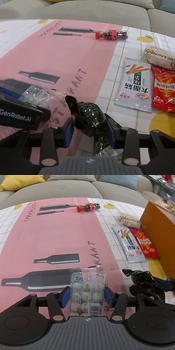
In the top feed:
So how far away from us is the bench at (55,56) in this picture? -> 328 millimeters.
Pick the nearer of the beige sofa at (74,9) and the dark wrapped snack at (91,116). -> The dark wrapped snack.
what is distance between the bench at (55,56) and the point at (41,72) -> 67 millimeters.
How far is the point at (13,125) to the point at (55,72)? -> 194 millimeters.
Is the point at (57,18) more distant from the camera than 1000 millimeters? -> Nope.
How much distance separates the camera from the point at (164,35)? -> 462 millimeters.
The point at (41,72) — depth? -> 281 millimeters.
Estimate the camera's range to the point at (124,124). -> 194 millimeters.
